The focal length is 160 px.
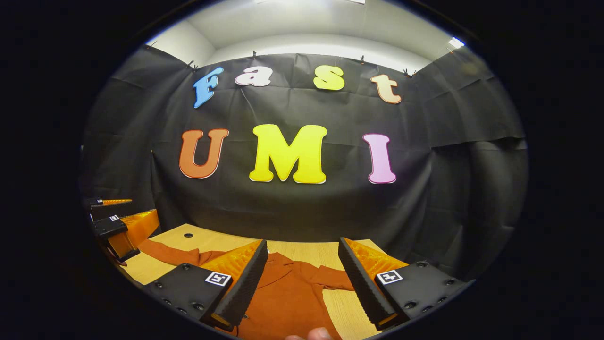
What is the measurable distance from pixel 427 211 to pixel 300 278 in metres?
0.886

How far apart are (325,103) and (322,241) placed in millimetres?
861

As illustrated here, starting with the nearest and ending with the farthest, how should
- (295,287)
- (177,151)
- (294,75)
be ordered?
(295,287) → (177,151) → (294,75)

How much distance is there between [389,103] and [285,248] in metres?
1.160

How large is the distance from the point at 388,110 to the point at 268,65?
857 millimetres

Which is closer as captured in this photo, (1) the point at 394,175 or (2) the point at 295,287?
(2) the point at 295,287

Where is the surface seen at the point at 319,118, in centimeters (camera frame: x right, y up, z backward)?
(8.7, 33.5, -75.6)

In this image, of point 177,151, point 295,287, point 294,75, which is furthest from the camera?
point 294,75

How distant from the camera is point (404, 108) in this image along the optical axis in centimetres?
78.2

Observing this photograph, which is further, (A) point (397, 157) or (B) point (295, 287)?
(A) point (397, 157)

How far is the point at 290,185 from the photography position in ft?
2.346

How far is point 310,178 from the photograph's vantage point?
71.9 centimetres

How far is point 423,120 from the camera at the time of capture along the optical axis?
0.773m

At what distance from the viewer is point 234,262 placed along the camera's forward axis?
89 millimetres

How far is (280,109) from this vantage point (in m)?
0.742

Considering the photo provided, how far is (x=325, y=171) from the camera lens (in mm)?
725

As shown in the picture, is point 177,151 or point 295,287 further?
point 177,151

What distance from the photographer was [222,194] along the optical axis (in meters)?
0.691

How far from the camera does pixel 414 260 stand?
62.9cm

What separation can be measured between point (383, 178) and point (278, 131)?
0.619 metres

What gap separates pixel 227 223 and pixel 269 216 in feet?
0.829

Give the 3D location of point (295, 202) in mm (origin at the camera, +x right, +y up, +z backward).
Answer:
(-37, -152, -712)

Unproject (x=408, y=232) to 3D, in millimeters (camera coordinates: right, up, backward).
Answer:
(682, -429, -742)
